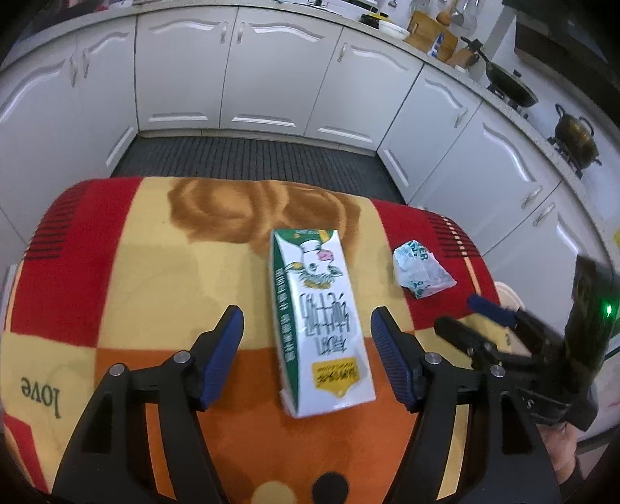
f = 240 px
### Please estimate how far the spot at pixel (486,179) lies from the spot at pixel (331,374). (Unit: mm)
Approx. 896 mm.

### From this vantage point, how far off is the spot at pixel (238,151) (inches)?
Approx. 42 in.

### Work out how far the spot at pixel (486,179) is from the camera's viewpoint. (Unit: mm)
Approx. 652 mm.

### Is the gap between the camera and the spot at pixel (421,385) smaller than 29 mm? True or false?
False.

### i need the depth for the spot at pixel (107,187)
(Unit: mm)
Approx. 178 mm.

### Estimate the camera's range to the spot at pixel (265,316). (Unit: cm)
Approx. 16 cm.

